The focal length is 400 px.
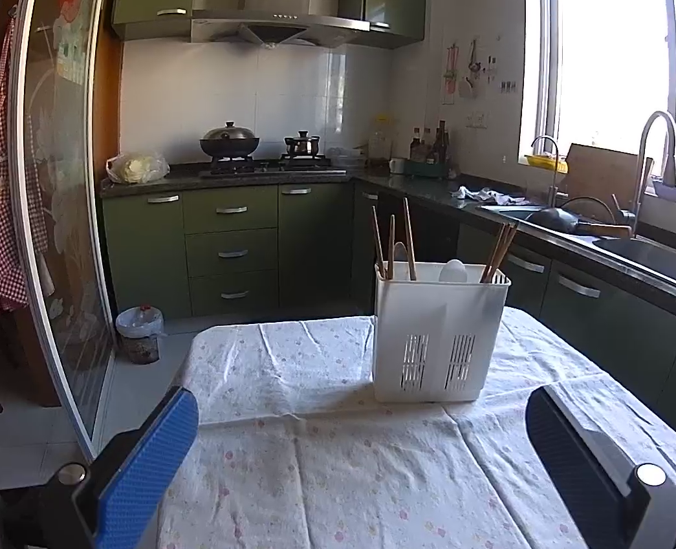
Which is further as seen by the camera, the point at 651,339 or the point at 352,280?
the point at 352,280

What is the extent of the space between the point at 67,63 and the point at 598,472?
5.402 ft

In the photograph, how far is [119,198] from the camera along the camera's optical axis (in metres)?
1.625

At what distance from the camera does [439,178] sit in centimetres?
204.5

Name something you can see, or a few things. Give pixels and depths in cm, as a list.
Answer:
- white utensil caddy (439,337): 41.7 cm
- floral tablecloth (364,535): 27.7 cm
- white spoon (453,271): 44.0 cm

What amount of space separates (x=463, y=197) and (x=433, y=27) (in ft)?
4.277

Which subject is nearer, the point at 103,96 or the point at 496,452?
the point at 496,452

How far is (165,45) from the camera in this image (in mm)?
1896

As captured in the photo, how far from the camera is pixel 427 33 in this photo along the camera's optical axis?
203.2cm

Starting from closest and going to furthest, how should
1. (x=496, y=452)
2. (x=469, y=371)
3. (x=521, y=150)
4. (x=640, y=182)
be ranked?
(x=496, y=452)
(x=469, y=371)
(x=640, y=182)
(x=521, y=150)

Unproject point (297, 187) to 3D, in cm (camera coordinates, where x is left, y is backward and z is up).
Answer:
(20.3, -193.2, 43.1)

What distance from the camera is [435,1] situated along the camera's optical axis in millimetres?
1911

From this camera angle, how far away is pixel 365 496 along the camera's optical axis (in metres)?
0.318

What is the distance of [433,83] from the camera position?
2086 millimetres

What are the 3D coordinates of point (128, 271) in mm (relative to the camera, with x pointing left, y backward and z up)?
(1028, -1762, 19)

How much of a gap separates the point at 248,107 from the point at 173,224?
91.1cm

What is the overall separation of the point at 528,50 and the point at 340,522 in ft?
6.273

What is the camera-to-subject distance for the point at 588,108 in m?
1.337
